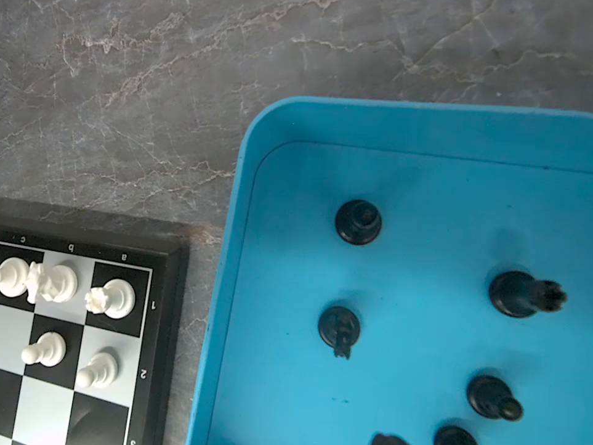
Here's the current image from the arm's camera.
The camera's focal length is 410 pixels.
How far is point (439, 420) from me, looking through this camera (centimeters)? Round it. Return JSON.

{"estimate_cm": 20}

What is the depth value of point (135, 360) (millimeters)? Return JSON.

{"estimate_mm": 190}

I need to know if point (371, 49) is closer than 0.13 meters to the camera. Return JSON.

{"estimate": false}

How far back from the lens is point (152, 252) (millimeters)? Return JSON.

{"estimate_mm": 197}

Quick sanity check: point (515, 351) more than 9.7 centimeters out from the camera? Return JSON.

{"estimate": true}

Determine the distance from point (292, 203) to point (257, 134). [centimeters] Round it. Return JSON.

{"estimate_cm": 5}

